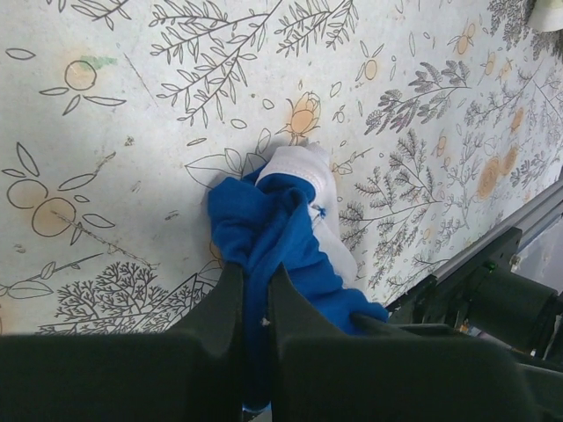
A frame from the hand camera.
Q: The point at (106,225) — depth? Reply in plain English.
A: About 12.1cm from the camera.
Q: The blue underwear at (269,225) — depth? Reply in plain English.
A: About 13.6cm from the camera.
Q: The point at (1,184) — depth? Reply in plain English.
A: About 9.8cm from the camera.
